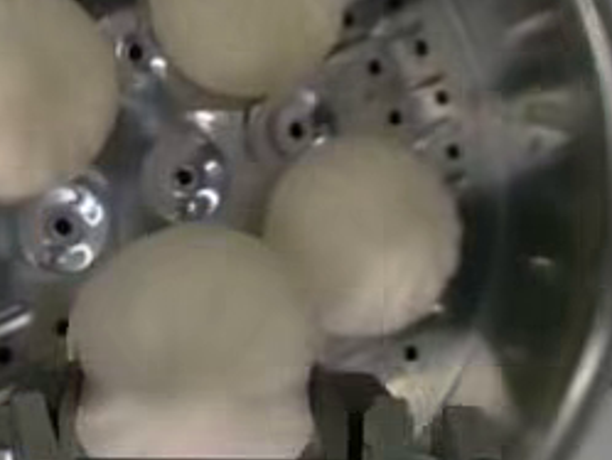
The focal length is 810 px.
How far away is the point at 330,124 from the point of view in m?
0.331

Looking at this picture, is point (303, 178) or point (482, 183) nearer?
point (303, 178)

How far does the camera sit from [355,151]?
0.300 metres

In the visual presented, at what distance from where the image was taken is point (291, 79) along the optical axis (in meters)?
0.301

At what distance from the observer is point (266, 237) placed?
1.009 feet

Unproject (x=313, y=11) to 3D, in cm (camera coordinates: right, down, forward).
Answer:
(0.2, -7.8, 28.7)

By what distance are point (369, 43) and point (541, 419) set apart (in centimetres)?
15.9

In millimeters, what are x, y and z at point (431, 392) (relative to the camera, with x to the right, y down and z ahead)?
(48, 65, 343)

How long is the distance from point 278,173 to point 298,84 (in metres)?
0.037

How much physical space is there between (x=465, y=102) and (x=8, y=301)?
7.76 inches

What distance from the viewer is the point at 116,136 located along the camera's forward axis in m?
0.302

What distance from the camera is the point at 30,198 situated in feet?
0.852

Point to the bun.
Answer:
(195, 343)

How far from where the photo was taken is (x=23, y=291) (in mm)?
285

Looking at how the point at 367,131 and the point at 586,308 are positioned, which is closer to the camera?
the point at 586,308

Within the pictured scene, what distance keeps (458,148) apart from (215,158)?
10.1 cm

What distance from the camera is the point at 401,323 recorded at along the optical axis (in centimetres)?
30.3
